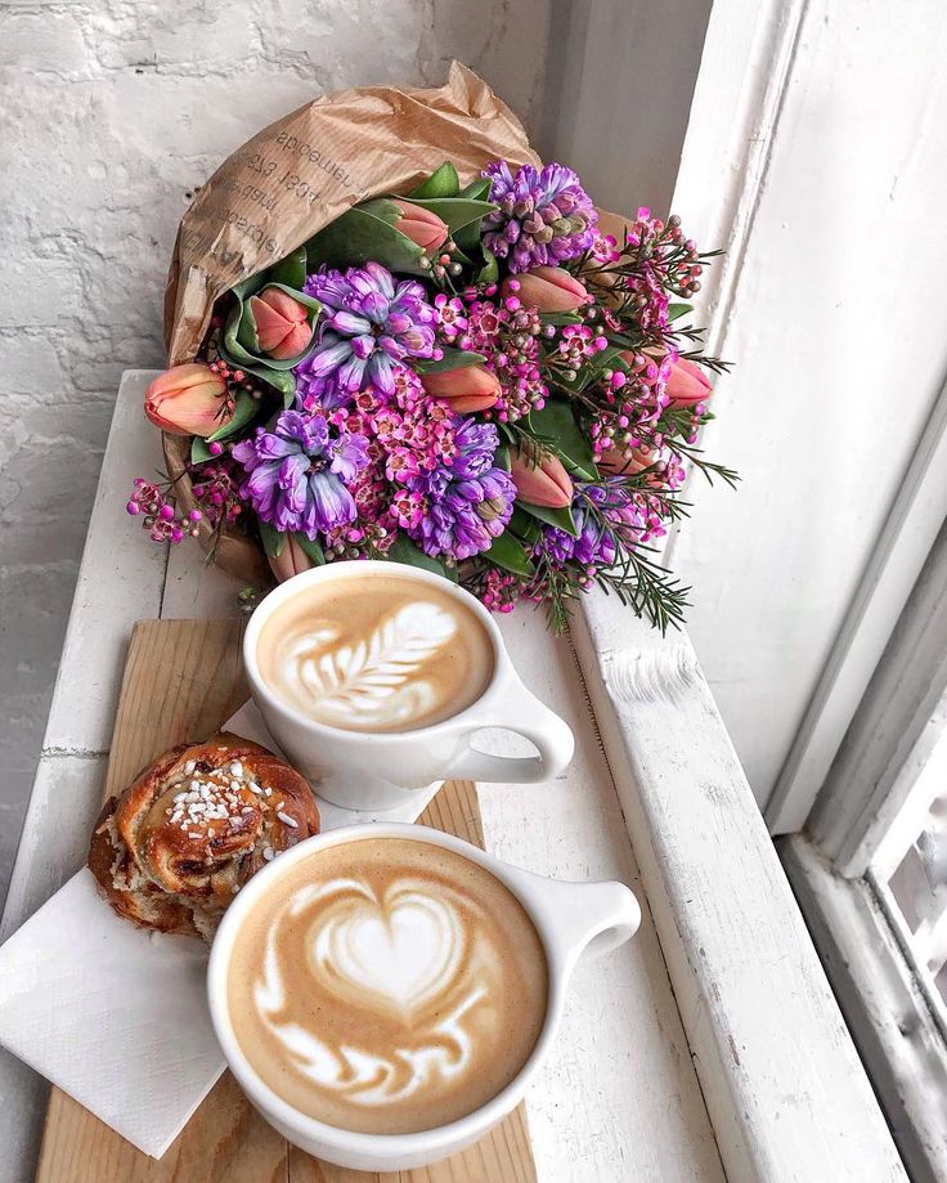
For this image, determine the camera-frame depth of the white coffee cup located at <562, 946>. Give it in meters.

0.518

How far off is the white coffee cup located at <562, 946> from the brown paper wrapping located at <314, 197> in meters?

0.342

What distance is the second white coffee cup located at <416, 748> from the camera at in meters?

0.583

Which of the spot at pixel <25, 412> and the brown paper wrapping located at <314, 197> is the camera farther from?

spot at pixel <25, 412>

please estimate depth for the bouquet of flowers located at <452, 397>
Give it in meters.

0.671

